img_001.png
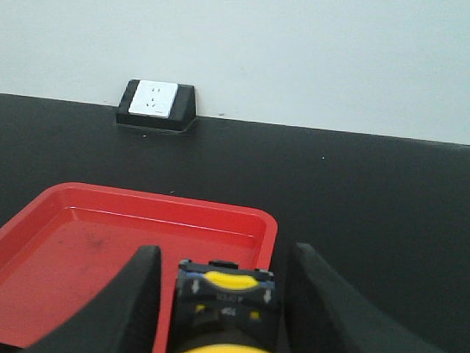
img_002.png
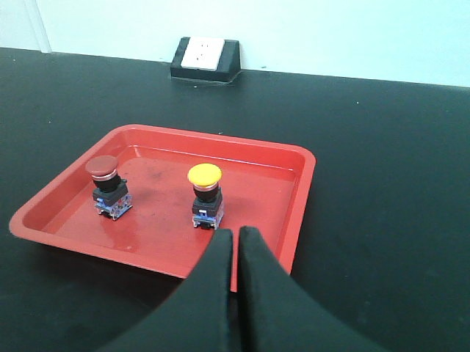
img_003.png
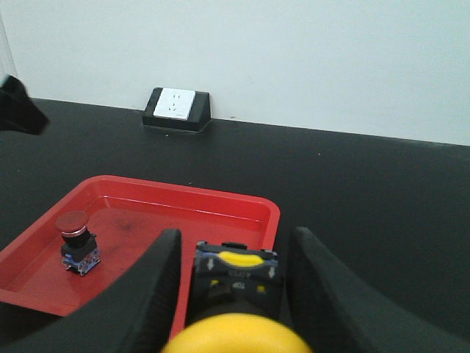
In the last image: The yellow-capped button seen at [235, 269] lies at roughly 105 mm from the camera.
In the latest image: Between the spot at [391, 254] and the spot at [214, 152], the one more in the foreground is the spot at [391, 254].
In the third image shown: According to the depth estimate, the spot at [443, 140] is 826 mm from the camera.
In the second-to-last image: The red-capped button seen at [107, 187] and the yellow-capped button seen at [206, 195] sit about 123 mm from each other.
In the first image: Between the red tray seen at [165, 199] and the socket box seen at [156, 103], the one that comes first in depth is the red tray.
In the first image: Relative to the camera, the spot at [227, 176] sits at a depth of 712 mm.
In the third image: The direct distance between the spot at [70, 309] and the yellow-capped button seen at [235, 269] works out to 356 mm.
